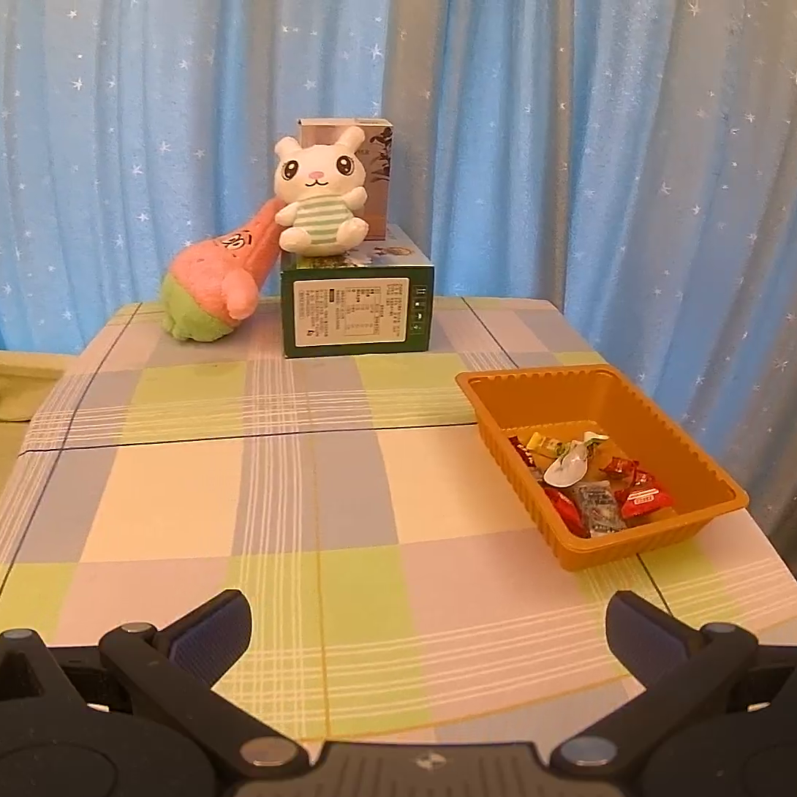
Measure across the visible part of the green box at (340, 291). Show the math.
Physical span ~ 20.2 cm
Edges: (280, 294), (432, 287)
Span in pixels = sqrt((432 - 280)**2 + (294 - 287)**2) = 152 px
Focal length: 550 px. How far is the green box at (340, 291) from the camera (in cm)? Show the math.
Depth = focal length * physical span / span in pixels = 550 * 20.2 / 152 = 73.1 cm
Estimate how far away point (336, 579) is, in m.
0.439
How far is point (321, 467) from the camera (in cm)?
54.9
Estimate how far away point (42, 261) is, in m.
1.034
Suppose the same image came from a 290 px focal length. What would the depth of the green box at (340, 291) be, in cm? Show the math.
Depth = focal length * physical span / span in pixels = 290 * 20.2 / 152 = 38.5 cm
